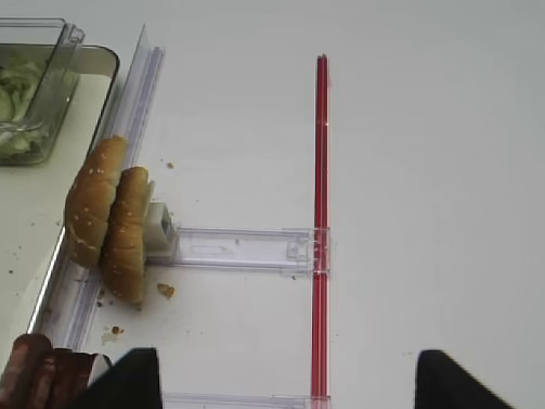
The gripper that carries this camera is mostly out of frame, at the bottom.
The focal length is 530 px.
What forward distance along the gripper's axis separates the fingertips from the red strip at (321, 336)? A rough figure will do. Answer: 21 centimetres
how much left or right till im lined up with the red strip at (321, 336)
A rough figure will do. Answer: 2 centimetres to the right
